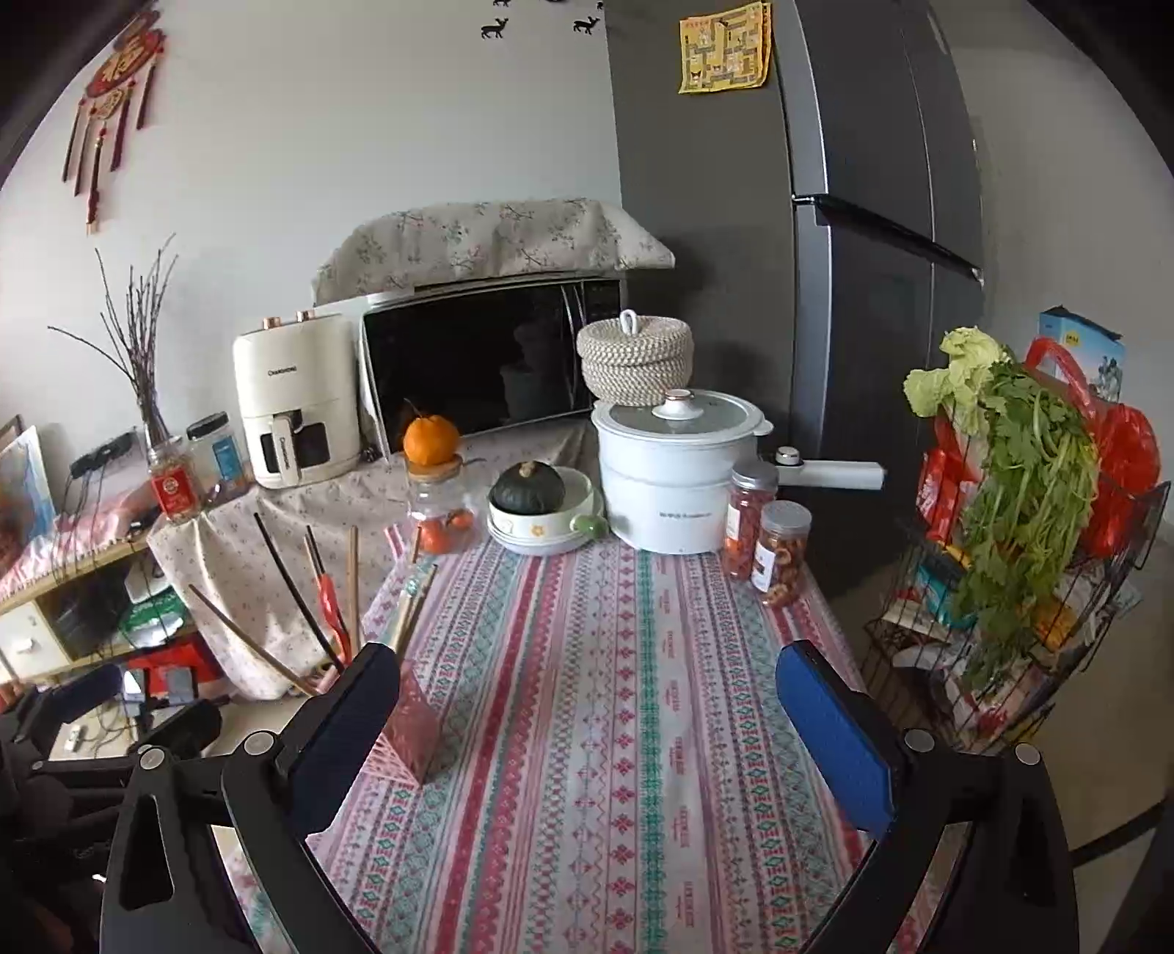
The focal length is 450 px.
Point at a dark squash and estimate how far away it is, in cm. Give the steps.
Location: (532, 488)
Endpoints: (492, 488), (564, 488)
Span in the image = 564 - 492 = 72 px
Physical span: about 10.1 cm
Depth = focal length * physical span / span in the image = 450 * 10.1 / 72 = 63.1 cm
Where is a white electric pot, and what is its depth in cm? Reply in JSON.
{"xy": [666, 461], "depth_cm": 53.2}
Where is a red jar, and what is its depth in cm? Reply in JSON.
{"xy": [756, 478], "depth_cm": 49.5}
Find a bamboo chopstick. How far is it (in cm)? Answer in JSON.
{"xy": [283, 671], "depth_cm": 26.7}
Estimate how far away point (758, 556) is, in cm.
49.9
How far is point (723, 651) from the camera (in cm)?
46.2
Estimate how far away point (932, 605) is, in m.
0.43
